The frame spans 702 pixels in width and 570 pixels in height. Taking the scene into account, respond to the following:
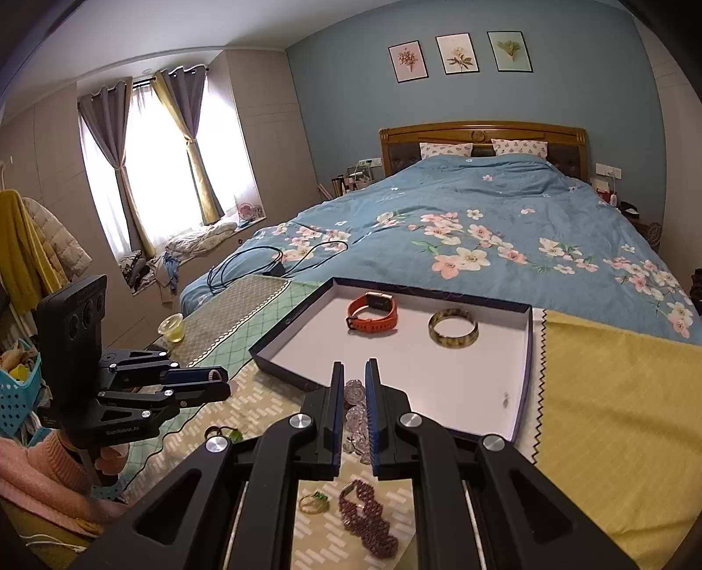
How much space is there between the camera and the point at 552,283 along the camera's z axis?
0.461 meters

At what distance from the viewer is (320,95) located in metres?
2.210

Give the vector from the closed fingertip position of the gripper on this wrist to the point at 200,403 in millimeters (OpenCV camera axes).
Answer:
(-117, 39, 42)

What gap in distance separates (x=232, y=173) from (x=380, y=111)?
1597 millimetres

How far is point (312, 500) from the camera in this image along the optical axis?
0.574 ft

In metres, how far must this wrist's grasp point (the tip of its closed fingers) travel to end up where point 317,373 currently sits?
0.183

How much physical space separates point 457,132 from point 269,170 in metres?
1.789

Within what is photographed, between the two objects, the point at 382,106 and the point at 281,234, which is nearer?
the point at 281,234

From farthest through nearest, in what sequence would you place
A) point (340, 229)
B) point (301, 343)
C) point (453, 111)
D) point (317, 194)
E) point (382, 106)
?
point (317, 194)
point (382, 106)
point (453, 111)
point (340, 229)
point (301, 343)

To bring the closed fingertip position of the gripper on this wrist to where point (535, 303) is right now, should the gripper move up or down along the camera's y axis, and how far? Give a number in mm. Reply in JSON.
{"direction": "up", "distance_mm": 37}

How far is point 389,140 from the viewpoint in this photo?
2.114 meters

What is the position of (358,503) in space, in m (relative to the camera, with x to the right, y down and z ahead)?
(0.005, 0.156, 0.168)

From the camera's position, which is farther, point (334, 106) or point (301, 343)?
point (334, 106)

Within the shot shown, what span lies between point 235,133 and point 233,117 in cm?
17.8

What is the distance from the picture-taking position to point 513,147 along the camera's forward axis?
142.8 centimetres

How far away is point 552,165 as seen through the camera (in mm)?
1273

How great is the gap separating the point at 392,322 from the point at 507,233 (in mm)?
637

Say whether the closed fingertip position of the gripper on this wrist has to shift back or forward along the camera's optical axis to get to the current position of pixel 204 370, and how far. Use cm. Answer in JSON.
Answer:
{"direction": "forward", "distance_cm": 6.6}

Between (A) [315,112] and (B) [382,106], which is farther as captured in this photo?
(A) [315,112]

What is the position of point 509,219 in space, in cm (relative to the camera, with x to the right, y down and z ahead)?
(56.4, -30.4, 82.1)

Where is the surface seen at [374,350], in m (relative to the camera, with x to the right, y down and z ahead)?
(0.026, 0.056, 0.314)

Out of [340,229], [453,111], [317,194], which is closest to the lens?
[340,229]

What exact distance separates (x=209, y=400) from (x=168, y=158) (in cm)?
268.3

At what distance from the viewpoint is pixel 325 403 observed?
0.298 feet

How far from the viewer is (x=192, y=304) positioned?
92.0cm

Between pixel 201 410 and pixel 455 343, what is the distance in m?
0.315

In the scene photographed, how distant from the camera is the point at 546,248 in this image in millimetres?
641
